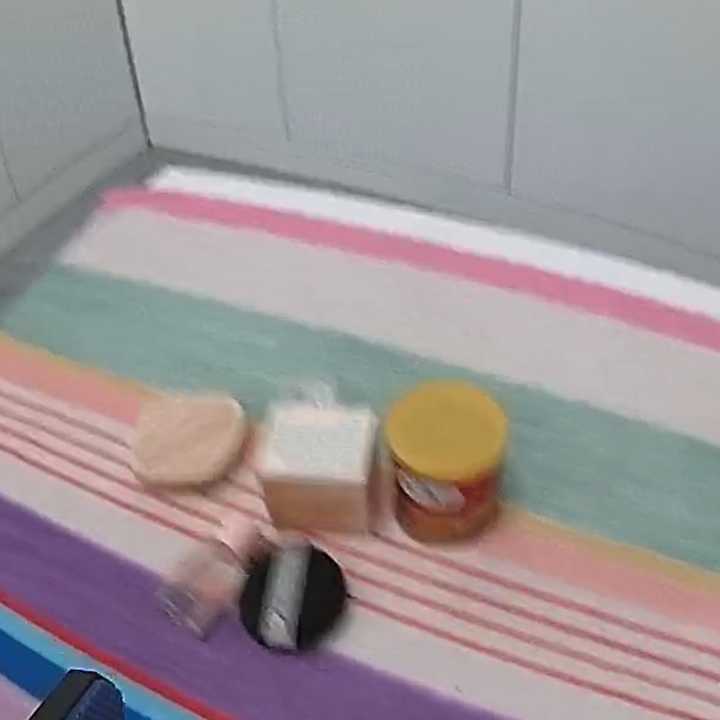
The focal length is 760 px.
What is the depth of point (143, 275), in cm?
52.8
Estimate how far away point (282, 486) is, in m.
0.36
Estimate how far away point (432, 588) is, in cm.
36.9
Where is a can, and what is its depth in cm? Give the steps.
Position in the image: (442, 430)
Opposite edges: (447, 382), (447, 540)
Span in pixels = 540 - 382 = 158 px
Actual span ≈ 7.7 cm
Distance = focal length * actual span / span in pixels = 760 * 7.7 / 158 = 37.0 cm
